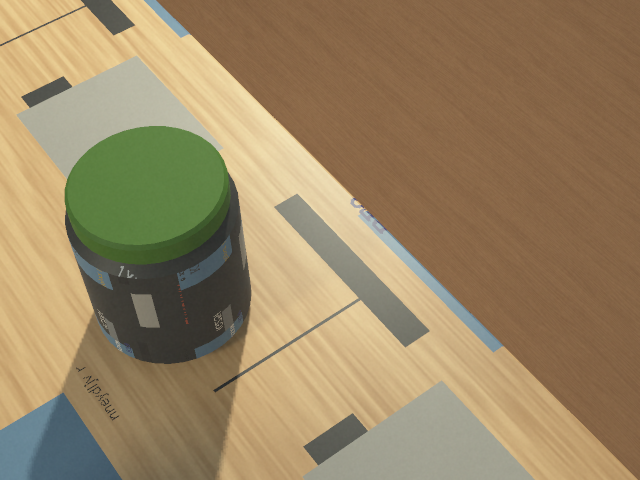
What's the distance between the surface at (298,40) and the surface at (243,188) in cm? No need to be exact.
146 cm.
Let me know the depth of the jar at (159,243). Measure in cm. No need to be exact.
51 cm.
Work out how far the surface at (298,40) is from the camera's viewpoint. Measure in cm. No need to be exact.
209 cm.
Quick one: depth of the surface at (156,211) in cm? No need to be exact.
52 cm.
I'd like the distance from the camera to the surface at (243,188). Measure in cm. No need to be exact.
67 cm.
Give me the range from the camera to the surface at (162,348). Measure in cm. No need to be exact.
57 cm.
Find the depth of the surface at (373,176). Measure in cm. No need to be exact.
187 cm.
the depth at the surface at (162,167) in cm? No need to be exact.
54 cm.
